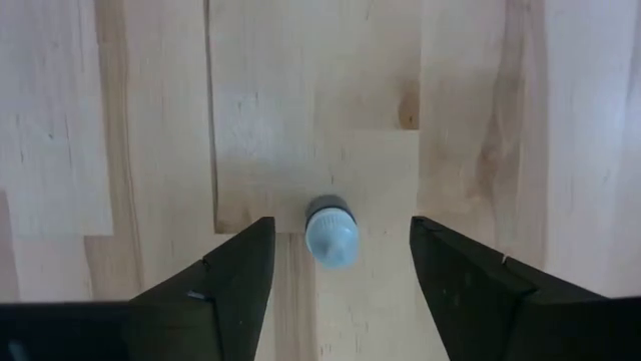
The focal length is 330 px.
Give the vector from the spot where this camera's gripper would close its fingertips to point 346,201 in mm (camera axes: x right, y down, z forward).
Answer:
(1, -9, 30)

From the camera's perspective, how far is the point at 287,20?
0.130 meters

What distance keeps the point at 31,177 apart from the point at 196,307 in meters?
0.133

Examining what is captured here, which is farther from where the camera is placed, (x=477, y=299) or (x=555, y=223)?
(x=555, y=223)

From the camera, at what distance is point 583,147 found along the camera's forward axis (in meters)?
0.139

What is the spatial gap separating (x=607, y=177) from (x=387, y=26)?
0.116 meters

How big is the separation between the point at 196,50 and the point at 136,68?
26 millimetres

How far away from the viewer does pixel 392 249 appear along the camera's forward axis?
0.143 m

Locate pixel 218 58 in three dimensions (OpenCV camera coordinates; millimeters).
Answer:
(-40, -49, 132)

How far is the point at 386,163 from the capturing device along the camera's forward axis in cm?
13.8

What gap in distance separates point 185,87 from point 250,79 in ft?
0.088

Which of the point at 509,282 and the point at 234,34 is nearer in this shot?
the point at 509,282

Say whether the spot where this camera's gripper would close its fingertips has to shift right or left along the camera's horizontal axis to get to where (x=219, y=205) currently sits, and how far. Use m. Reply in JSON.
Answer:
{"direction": "left", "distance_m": 0.053}

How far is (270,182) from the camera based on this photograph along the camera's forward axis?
0.453ft

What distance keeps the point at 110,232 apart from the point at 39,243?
32mm

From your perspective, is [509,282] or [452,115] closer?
[509,282]

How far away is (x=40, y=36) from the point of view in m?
0.129

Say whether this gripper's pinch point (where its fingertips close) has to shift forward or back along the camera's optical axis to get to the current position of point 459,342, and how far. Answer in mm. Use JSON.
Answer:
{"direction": "back", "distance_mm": 29}

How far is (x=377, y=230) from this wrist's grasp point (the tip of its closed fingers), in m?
0.036

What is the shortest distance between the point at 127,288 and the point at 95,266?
0.017m

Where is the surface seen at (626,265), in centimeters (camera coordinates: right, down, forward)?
(13.9, 3.9, 14.5)

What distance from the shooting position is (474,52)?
13.3 cm

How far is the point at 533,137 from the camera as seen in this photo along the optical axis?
13.8 centimetres

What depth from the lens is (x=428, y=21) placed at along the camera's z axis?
0.131 meters

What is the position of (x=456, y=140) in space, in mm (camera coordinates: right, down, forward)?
(59, -16, 137)
